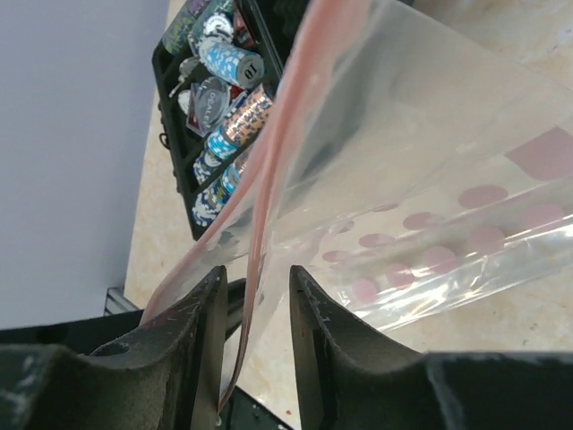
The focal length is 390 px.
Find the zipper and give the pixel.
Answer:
(274, 151)

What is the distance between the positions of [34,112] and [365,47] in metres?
0.551

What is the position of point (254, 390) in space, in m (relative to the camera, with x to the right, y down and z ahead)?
(-0.039, 0.215, 0.472)

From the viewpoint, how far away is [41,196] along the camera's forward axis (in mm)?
644

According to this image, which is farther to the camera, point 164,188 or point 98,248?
point 98,248

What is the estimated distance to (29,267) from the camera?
2.130 feet

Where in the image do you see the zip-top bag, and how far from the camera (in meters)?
[444,171], 0.318 meters

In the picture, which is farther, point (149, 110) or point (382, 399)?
point (149, 110)

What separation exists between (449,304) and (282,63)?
0.278 meters

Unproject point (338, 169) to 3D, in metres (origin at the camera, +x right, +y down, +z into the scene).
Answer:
(0.049, -0.043, 0.368)

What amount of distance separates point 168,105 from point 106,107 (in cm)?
21.6

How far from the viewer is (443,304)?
1.047 ft

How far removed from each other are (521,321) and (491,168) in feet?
0.379

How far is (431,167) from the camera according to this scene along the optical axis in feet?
1.062

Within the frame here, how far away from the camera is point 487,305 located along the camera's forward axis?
1.012ft

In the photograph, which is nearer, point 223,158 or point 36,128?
point 223,158

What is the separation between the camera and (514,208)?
0.952 ft

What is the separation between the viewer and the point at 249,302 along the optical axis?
0.156 m

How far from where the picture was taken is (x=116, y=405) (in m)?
0.042
